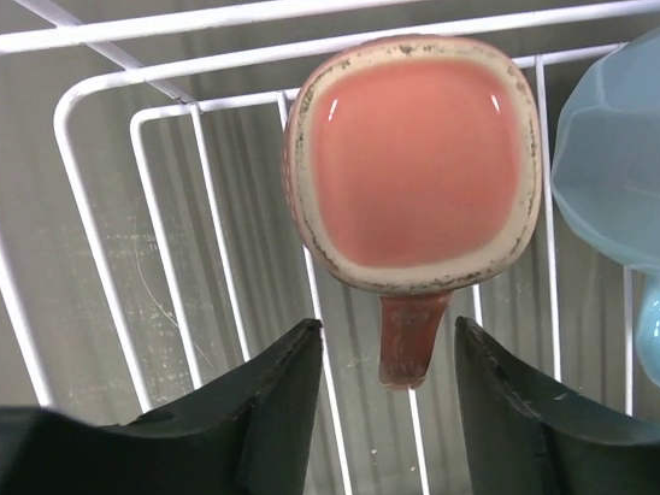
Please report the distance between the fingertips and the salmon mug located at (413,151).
8.1 cm from the fingertips.

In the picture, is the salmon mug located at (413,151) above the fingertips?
Yes.

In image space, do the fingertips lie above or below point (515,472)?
The fingertips appear above point (515,472) in the picture.

